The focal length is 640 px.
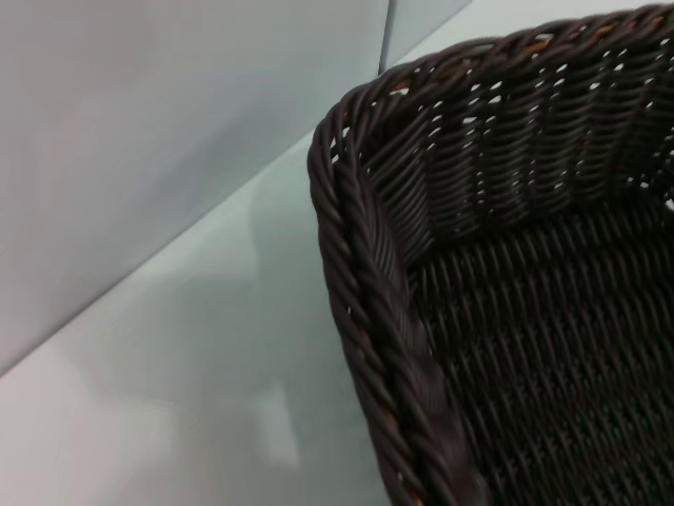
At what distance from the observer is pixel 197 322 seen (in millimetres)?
310

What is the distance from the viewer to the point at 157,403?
0.29m

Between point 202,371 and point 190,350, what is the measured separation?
1.2 cm

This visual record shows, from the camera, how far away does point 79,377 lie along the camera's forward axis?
0.30 meters

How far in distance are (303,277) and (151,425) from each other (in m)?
0.10

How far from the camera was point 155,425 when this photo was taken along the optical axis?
29.2cm

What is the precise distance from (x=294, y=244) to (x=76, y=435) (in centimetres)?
13.3

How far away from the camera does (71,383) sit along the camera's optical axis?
29.6 centimetres

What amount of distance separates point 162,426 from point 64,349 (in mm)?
59

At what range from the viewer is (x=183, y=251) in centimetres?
32.0

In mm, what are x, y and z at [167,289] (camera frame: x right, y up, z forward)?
(-79, -16, 314)

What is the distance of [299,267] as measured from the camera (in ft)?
1.05

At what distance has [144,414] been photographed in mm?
293

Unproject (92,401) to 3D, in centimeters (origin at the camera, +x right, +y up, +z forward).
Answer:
(-10.8, -6.6, 29.4)

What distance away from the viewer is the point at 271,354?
307 mm

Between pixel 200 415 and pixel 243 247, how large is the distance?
0.275 feet

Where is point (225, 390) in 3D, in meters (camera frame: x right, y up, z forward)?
(-0.049, -0.063, 0.300)

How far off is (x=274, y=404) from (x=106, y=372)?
0.258ft
